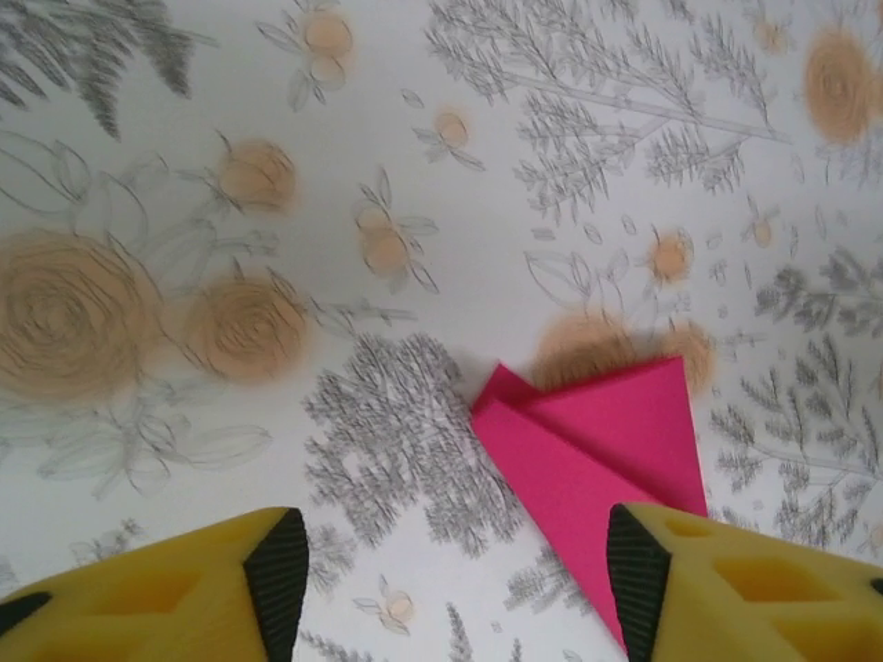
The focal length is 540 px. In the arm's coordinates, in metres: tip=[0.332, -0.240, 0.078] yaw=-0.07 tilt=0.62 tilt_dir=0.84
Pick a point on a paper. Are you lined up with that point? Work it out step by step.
Paper: at (589, 447)
Spot straight below the gripper: (366, 459)
Offset right in the image ≈ 0.062 m
Offset up in the image ≈ 0.001 m
Image right, in the arm's axes = (cos(yaw), sin(yaw)) = (cos(-0.07), sin(-0.07)) = (0.998, -0.070)
Image up, in the arm's axes = (-sin(yaw), cos(yaw)) = (0.070, 0.998)
Move = offset right × image right + offset up × image up = 0.062 × (0.998, -0.070) + 0.001 × (0.070, 0.998) = (0.062, -0.003) m
Target = tip + move = (0.332, -0.240) + (0.062, -0.003) = (0.394, -0.243) m
Length of the move = √(0.062² + (-0.003)²) = 0.062 m
Lined up (within 0.02 m)? 0.062 ≥ 0.02, so no
